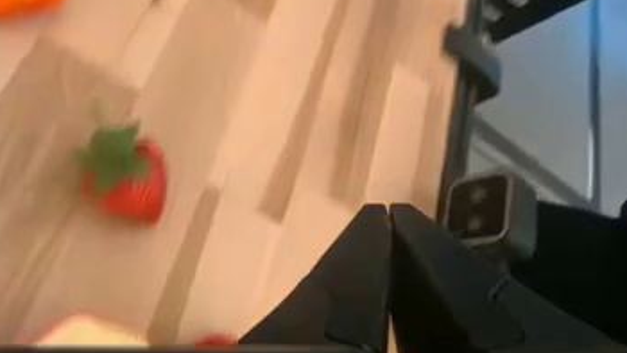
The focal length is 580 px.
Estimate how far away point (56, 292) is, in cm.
21.0
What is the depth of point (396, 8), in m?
0.386
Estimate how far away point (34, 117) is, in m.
0.225
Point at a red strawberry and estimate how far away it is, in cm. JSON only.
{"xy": [126, 167], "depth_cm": 20.9}
